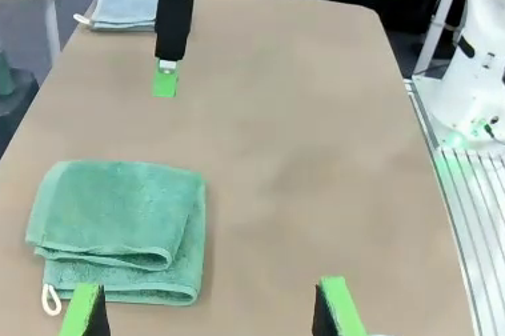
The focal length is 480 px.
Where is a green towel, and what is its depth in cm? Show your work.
Location: (121, 248)
Edge pixels: (29, 226), (206, 236)
Apparent span = sqrt((206 - 29)**2 + (236 - 226)**2) = 177 px
Real span ~ 19.6 cm
Distance = focal length * real span / apparent span = 480 * 19.6 / 177 = 53.2 cm
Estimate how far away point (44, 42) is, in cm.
245.6
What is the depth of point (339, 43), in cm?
86.6
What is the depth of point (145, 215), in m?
0.540
